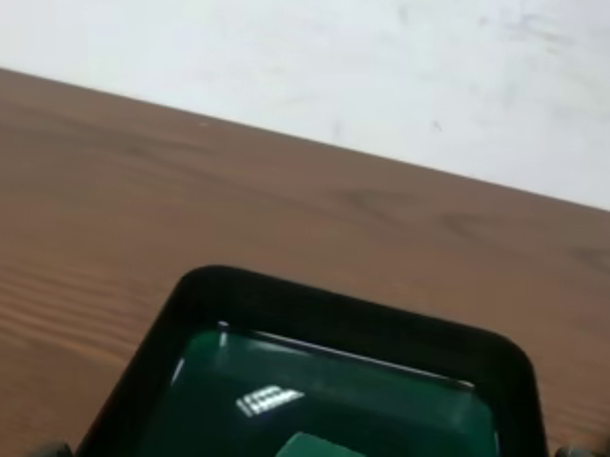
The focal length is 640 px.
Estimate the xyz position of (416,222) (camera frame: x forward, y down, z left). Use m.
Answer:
(0.521, -0.004, -0.091)

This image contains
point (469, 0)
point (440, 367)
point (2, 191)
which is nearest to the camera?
point (440, 367)

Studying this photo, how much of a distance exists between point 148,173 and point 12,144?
0.112 m

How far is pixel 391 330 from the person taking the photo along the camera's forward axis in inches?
13.68

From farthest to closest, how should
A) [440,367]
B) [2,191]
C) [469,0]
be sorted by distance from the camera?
[469,0], [2,191], [440,367]

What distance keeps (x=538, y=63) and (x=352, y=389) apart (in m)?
0.349

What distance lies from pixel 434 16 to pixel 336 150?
152 mm

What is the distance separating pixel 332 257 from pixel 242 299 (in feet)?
0.385

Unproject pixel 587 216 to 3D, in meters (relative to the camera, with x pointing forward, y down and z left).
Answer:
(0.592, -0.011, -0.264)

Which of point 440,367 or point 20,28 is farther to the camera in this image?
point 20,28

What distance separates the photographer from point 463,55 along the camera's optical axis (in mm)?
546

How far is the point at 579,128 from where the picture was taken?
1.847 feet

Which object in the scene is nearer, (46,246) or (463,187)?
(46,246)

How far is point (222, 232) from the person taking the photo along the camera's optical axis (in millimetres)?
458

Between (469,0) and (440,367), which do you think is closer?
(440,367)

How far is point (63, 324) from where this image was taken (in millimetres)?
348

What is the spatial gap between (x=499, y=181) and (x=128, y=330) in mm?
385

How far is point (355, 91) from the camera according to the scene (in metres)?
0.574

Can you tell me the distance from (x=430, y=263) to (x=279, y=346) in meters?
0.161

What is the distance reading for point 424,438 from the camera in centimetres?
31.7

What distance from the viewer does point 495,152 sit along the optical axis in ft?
1.918

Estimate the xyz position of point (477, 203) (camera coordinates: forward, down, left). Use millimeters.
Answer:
(575, -23, -156)

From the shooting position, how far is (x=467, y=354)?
1.130 feet
